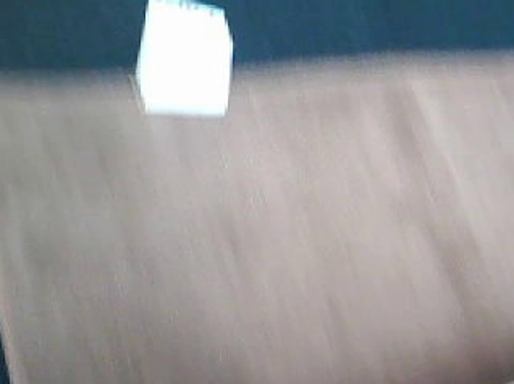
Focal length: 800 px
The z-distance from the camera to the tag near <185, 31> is 28.3 cm.
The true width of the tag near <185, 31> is 3.2 cm.
